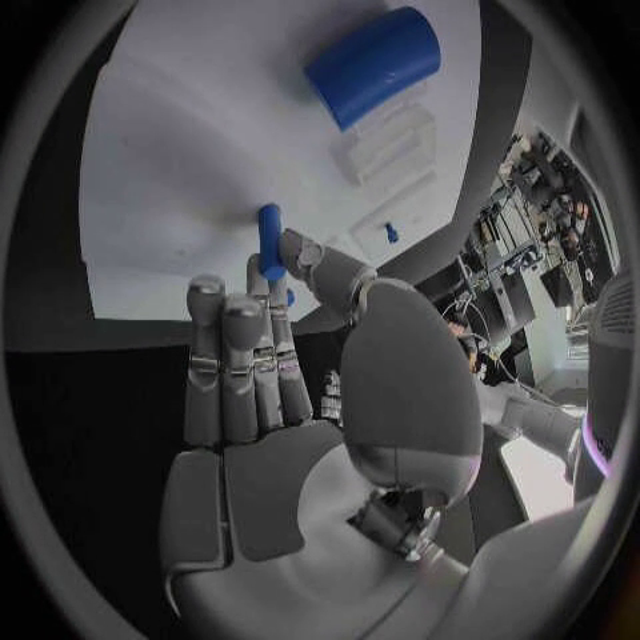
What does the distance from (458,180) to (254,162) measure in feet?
0.777

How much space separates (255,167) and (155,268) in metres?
0.108

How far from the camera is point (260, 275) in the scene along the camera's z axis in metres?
0.117

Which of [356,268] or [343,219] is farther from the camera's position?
[343,219]

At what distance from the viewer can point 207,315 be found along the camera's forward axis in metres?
0.075

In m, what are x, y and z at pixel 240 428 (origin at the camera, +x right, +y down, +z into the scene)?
(-0.035, 0.041, 0.075)

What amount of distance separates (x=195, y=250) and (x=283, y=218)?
77mm

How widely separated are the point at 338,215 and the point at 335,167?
0.174 feet

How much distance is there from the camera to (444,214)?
0.737 feet

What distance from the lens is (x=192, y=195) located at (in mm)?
86

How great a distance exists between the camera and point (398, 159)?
4.77 inches

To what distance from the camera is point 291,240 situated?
0.101 m

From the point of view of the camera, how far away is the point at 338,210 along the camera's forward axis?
0.526 ft

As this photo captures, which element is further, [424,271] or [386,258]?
[424,271]

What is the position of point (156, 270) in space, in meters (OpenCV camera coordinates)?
(-0.135, -0.034, 0.116)

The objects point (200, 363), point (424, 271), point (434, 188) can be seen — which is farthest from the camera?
point (424, 271)

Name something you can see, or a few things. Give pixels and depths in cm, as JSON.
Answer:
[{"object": "board", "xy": [174, 160], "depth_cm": 6.3}, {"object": "small blue peg", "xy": [272, 240], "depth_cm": 10.9}]

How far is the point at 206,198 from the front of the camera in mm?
93
